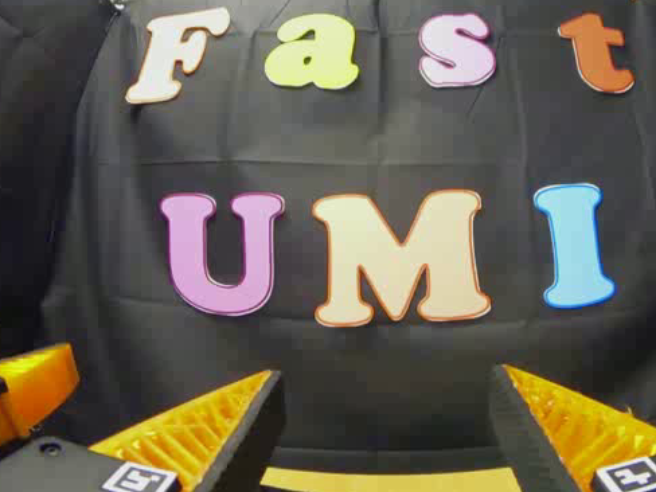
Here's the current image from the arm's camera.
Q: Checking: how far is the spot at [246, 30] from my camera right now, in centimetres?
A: About 102.8 cm
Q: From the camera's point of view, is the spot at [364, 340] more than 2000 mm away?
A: No
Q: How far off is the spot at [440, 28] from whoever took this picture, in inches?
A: About 37.7 in
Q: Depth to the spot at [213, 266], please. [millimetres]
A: About 960 mm
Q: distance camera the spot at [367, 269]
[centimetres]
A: About 89.9 cm
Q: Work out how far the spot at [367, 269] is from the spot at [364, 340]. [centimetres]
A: About 16.7 cm
